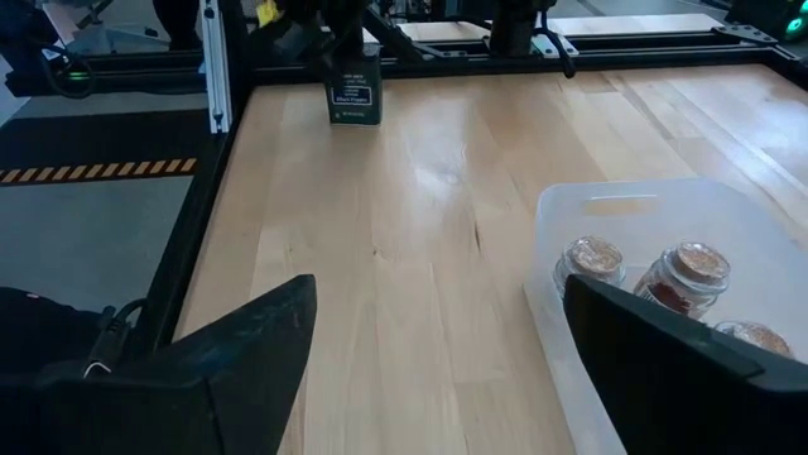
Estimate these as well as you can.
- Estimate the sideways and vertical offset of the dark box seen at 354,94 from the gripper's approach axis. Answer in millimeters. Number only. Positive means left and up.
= [+65, +35]
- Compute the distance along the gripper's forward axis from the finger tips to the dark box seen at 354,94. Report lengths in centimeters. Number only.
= 36.3
